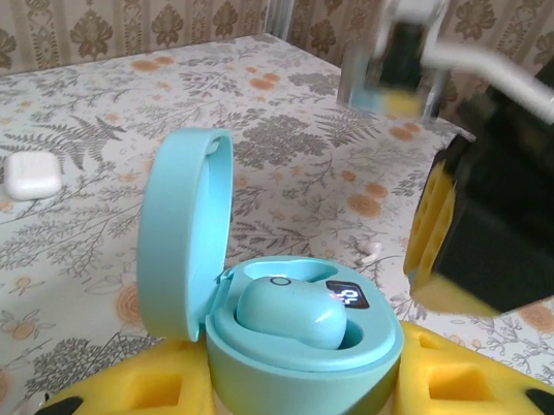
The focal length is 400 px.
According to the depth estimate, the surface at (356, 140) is twenty-three inches from the camera.
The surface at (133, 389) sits three inches from the camera.
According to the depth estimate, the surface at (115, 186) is sixteen inches from the camera.
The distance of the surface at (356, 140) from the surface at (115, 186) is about thirteen inches.
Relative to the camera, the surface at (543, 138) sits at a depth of five inches.
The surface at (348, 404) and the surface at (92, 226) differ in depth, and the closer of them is the surface at (348, 404).
